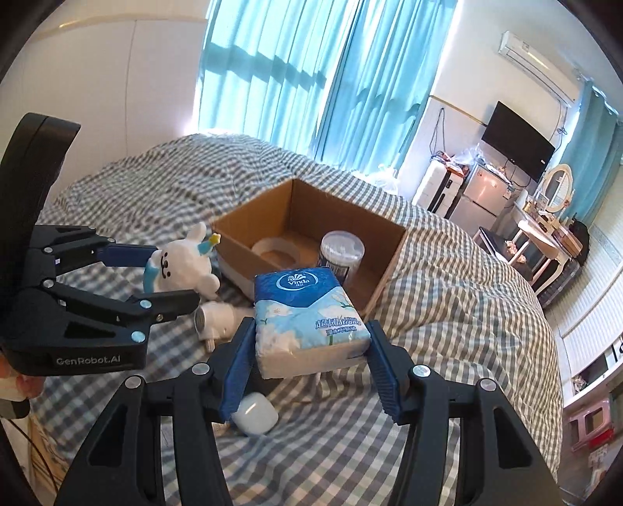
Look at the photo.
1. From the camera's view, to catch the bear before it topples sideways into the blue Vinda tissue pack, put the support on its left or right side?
Right.
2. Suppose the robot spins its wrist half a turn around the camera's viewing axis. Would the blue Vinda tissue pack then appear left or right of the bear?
Left.
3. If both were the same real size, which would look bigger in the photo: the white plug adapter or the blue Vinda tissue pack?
The blue Vinda tissue pack.
